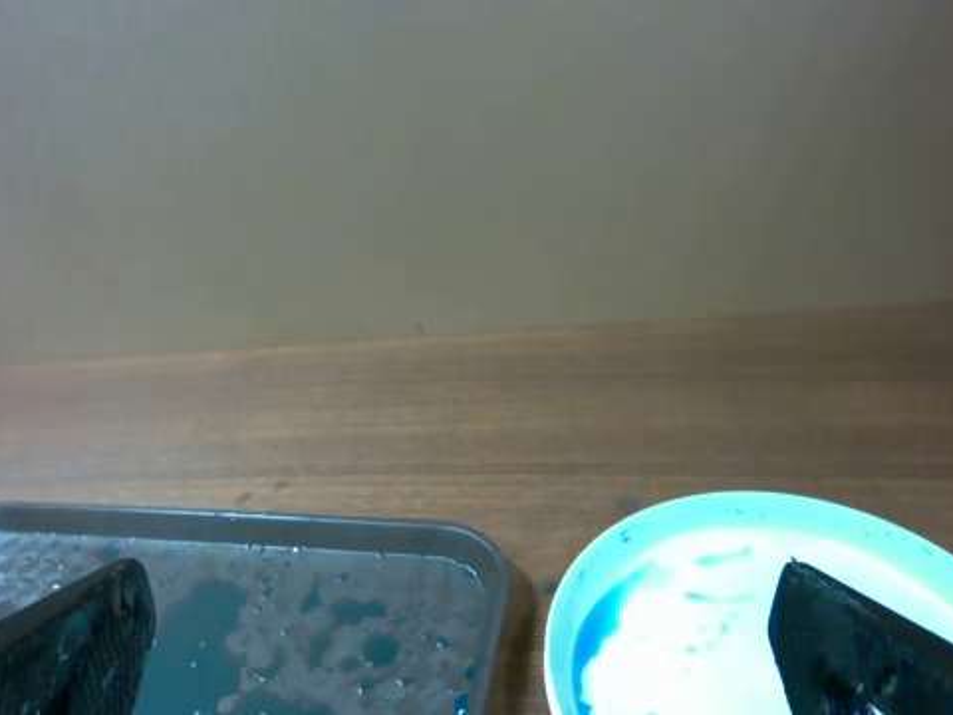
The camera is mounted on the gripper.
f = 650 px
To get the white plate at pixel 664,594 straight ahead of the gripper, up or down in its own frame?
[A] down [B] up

[A] down

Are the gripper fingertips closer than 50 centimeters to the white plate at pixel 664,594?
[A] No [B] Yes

[B] Yes

